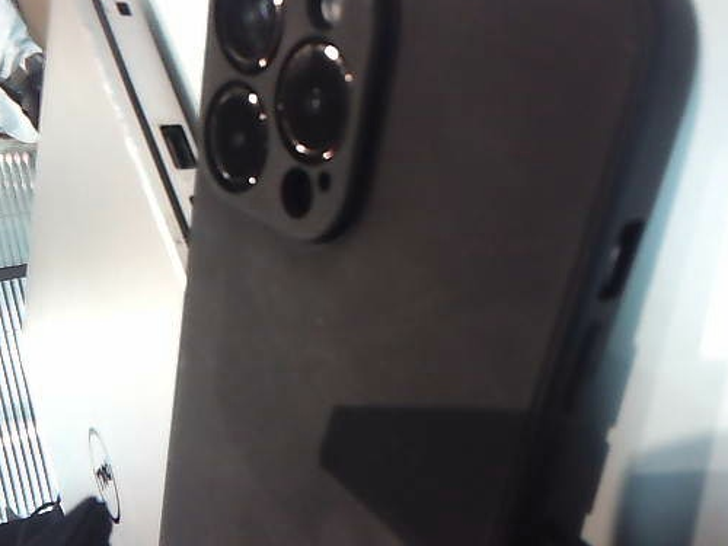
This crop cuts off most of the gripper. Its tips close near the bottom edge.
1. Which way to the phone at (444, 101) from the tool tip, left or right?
Right
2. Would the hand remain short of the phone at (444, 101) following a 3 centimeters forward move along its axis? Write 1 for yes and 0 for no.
0
